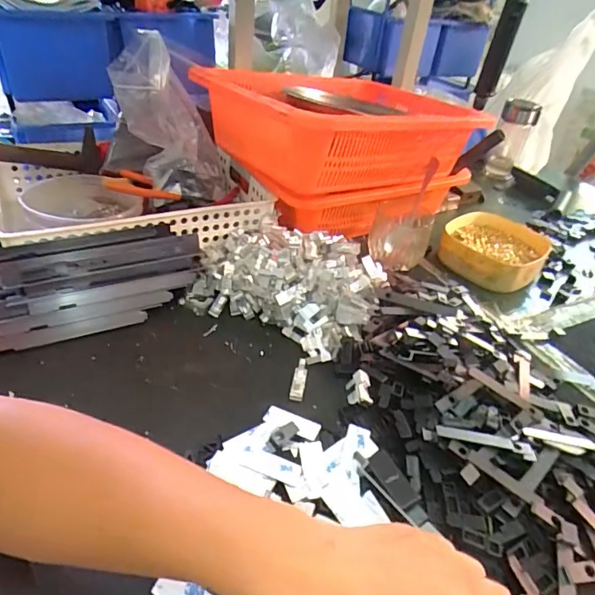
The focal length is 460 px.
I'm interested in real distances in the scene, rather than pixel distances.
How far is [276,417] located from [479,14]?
1.106 metres

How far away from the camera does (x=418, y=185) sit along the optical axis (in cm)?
69.3

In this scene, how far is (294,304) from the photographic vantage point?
521 mm

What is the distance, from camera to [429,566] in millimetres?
259

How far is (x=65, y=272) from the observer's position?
49.2cm

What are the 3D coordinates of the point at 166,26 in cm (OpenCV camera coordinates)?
(-17.8, -36.8, 62.7)

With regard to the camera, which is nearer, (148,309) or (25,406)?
(25,406)

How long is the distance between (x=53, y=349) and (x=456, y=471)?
40.0cm

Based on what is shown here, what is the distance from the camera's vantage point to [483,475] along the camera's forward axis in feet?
1.281

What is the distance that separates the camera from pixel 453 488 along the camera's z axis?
0.383 meters

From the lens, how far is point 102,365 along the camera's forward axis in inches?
18.70

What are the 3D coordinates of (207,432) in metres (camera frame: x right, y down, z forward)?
(-0.081, 0.122, 0.423)

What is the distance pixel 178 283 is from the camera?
0.541 m

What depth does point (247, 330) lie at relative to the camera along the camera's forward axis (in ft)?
1.765

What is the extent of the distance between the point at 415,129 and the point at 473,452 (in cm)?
39.2

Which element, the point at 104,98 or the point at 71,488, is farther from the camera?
the point at 104,98

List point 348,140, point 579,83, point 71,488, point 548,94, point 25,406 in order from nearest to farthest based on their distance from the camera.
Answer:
point 71,488 → point 25,406 → point 348,140 → point 548,94 → point 579,83

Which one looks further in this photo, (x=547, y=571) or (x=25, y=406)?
(x=547, y=571)

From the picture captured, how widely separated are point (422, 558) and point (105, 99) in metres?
0.681

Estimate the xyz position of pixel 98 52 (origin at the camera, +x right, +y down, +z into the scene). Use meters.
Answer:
(-0.264, -0.325, 0.613)

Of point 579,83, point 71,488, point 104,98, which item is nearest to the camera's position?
point 71,488

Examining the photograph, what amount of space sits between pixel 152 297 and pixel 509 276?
0.473 m

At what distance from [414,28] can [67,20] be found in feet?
1.913
